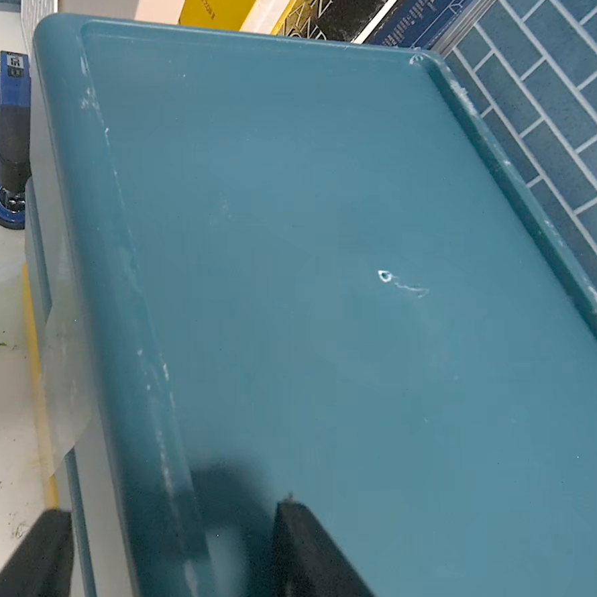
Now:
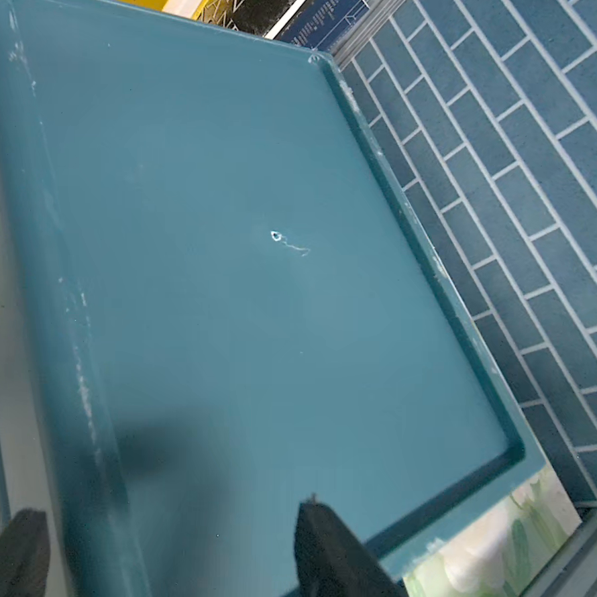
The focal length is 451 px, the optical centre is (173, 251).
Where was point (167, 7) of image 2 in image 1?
[246, 24]
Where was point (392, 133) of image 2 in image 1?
[506, 125]
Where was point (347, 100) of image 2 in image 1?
[461, 104]
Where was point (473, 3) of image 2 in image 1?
out of view
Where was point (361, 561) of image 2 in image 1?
on the gripper
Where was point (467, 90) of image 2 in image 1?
out of view
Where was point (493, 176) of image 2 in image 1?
out of view
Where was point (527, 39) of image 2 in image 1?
out of view
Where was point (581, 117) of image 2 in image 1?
out of view
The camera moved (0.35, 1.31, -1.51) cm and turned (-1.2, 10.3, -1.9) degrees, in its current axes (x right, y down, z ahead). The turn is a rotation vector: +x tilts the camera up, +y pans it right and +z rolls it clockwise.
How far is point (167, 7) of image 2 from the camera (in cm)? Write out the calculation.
Match in image 1: (246, 24)
Lens distortion: small, but non-square pixels can throw off triangulation
Depth by eye ~ 34.7 cm
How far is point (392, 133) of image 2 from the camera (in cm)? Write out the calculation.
Match in image 1: (506, 125)
Lens distortion: small, but non-square pixels can throw off triangulation
Depth by eye ~ 76.0 cm
